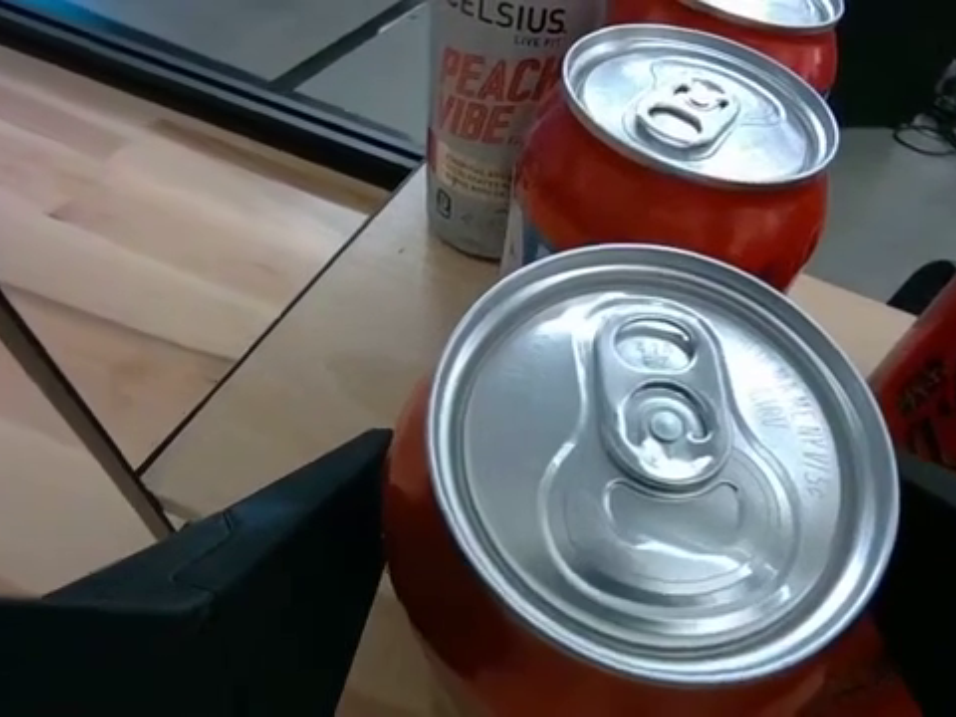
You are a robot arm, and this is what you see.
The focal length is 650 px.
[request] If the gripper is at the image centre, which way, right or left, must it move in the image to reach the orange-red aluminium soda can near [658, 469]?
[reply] Right.
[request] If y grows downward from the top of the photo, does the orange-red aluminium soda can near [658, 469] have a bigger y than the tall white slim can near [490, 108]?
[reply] Yes.
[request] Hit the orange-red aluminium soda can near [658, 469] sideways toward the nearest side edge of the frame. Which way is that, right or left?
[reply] Right.
